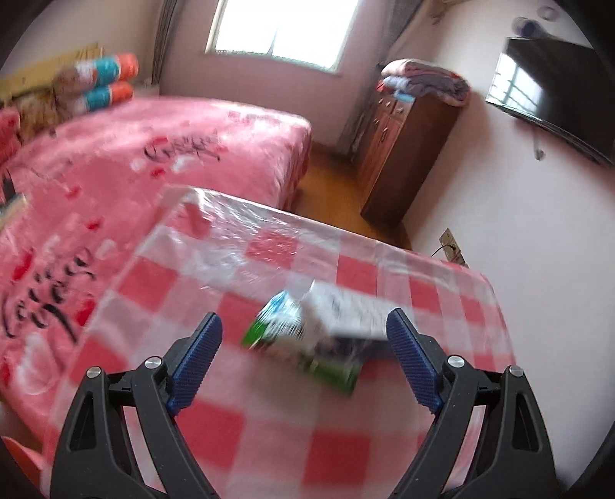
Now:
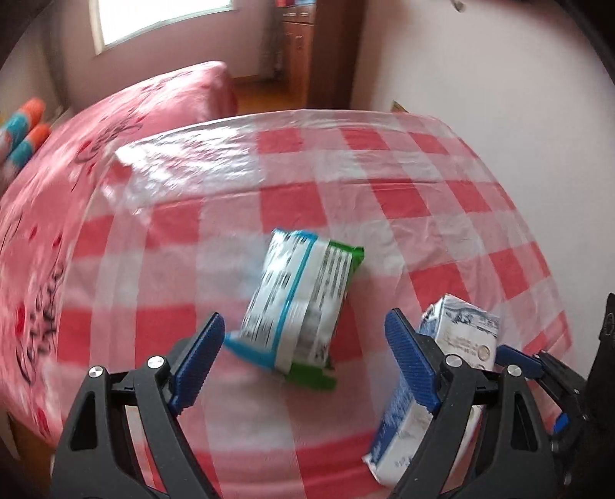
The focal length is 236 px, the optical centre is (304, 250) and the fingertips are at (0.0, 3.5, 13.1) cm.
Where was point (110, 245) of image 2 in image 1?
[168, 309]
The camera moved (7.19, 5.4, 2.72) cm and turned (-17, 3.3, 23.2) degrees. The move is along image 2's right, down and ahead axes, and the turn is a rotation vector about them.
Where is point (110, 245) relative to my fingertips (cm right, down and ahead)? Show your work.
Same point in image 1: (168, 309)
Lens distortion: too large to triangulate
Depth by eye ≈ 18.0 cm
Right of the camera ≈ -19.6 cm
Down from the camera ≈ -0.6 cm
Offset = (right, down, depth) - fingertips = (-19.6, -0.6, 18.0) - (0.0, 3.5, 13.1) = (-19.6, -4.1, 4.9) cm
Between the fingers? no
